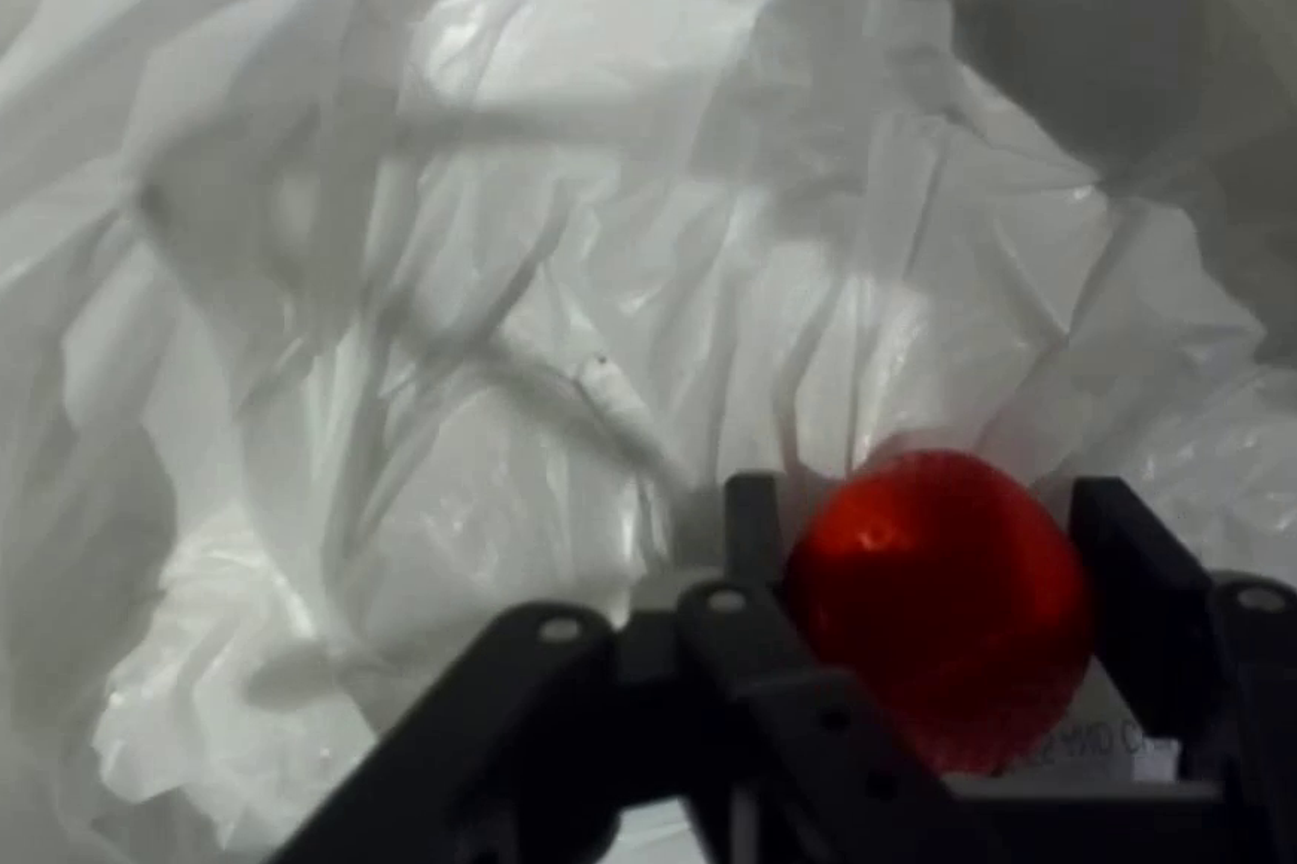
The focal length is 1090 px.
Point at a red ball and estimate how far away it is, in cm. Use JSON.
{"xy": [934, 575], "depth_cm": 14.1}
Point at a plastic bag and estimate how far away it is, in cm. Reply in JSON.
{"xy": [398, 203], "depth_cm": 15.5}
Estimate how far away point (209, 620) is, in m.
0.17
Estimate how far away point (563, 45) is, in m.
0.15
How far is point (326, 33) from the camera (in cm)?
13.8
